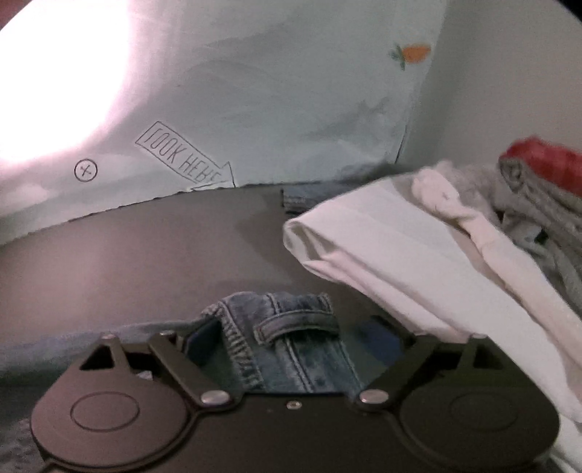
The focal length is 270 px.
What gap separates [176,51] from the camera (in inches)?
6.86

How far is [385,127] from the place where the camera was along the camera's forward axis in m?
0.34

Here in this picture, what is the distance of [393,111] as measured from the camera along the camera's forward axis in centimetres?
32.3

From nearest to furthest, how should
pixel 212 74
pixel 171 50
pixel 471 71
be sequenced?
pixel 171 50
pixel 212 74
pixel 471 71

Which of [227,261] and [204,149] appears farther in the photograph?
[204,149]

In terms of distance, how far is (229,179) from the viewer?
0.30 metres

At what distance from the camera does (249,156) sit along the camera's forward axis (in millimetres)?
294

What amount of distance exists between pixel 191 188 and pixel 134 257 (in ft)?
0.37

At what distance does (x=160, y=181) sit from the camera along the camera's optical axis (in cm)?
25.8

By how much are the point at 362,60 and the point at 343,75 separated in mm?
33

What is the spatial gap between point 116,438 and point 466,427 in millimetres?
70

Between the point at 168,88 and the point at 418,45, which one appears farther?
the point at 418,45

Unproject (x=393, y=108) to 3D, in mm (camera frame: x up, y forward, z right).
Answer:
(199, 319, 130)

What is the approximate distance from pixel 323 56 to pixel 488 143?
0.25 metres

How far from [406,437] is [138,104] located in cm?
29.1

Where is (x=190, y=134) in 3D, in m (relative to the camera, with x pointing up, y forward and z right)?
(0.124, 0.247, -0.112)

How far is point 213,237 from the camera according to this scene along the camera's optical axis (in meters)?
0.22

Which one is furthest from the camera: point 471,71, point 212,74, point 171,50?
point 471,71

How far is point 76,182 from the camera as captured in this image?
0.675ft

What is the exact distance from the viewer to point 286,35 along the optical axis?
0.20m

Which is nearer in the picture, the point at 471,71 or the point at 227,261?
the point at 227,261

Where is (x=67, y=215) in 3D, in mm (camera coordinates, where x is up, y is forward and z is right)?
(39, 203, -240)

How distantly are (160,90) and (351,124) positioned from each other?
23.1 centimetres
